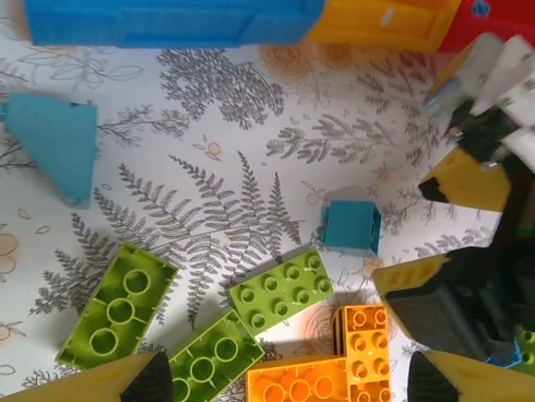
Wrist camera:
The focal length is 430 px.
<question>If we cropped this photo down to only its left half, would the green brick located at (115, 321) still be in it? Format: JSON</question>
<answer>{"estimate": "yes"}</answer>
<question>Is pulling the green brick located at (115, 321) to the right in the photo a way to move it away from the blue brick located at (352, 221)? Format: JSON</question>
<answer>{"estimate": "no"}</answer>
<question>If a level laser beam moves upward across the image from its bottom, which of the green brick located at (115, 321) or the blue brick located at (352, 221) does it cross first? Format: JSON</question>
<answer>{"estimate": "the green brick"}</answer>
